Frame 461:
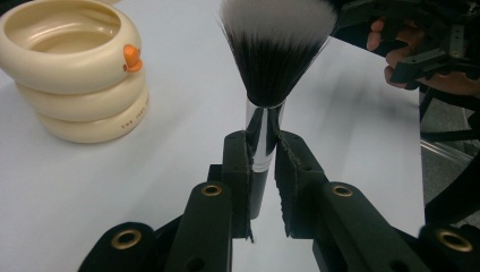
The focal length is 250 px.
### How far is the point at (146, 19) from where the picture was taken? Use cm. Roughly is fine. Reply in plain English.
Estimated at 38cm.

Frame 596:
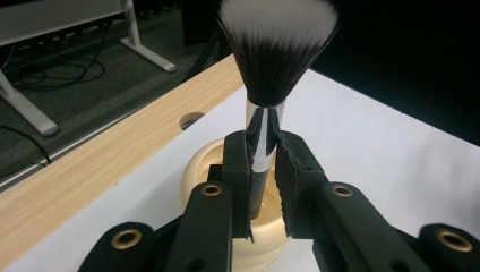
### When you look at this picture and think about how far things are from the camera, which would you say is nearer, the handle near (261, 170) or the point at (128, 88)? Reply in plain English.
The handle near (261, 170) is nearer the lens.

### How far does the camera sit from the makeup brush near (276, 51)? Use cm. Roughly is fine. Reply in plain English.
Somewhere near 7cm.

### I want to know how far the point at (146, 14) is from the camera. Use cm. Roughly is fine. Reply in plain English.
That's 202cm.

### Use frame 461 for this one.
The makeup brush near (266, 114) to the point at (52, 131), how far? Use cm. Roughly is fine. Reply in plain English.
They're about 23cm apart.

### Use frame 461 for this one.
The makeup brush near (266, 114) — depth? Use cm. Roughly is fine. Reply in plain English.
Around 9cm.

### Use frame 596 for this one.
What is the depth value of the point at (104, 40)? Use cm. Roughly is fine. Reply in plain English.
It's roughly 174cm from the lens.

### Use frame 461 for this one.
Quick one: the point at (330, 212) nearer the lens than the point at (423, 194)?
Yes

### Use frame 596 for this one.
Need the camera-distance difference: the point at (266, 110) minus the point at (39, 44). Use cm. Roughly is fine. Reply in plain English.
Something like -152cm.

